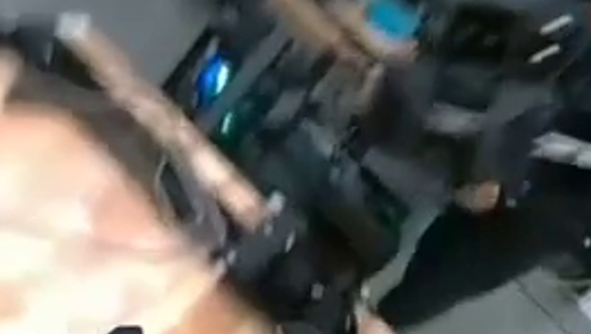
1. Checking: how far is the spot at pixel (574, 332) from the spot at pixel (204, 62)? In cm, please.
The segment joining the spot at pixel (574, 332) and the spot at pixel (204, 62) has a length of 269.6cm.
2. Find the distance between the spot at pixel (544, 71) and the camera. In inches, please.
Looking through the camera, the spot at pixel (544, 71) is about 18.9in away.
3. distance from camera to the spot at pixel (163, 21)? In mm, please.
Relative to the camera, the spot at pixel (163, 21) sits at a depth of 4050mm.
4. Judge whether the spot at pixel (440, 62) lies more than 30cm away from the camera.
yes
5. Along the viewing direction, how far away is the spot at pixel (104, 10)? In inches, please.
The spot at pixel (104, 10) lies at roughly 141.3in from the camera.
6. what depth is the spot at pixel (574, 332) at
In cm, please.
The spot at pixel (574, 332) is at a depth of 424.5cm.
